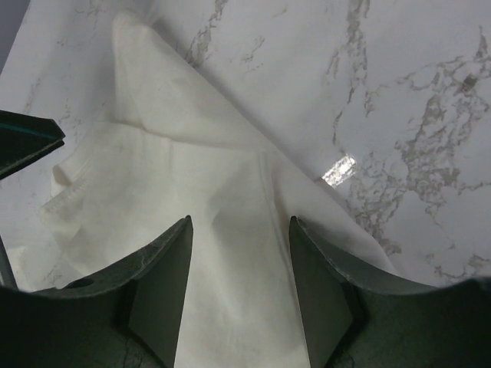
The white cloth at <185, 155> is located 61 mm from the end effector's fingertips.
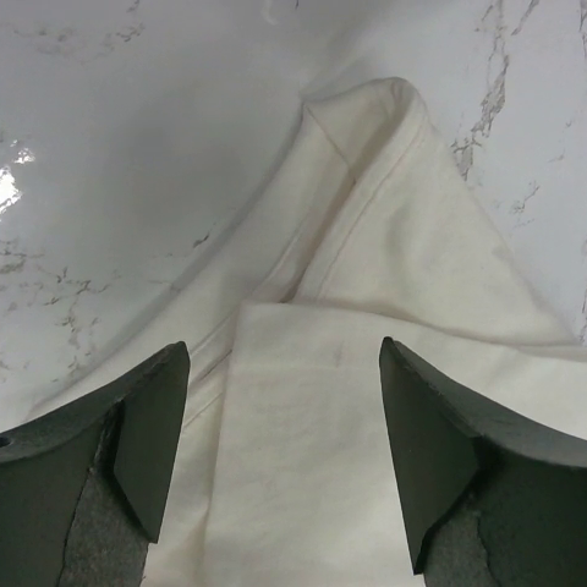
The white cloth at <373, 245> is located 60 mm from the end effector's fingertips.
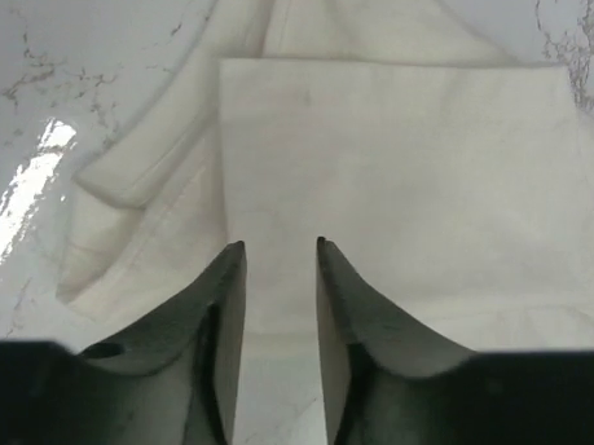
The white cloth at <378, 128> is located 135 mm from the end effector's fingertips.
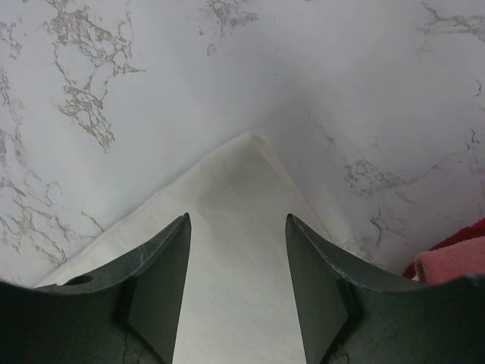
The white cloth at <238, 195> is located 23 mm from the end effector's fingertips.
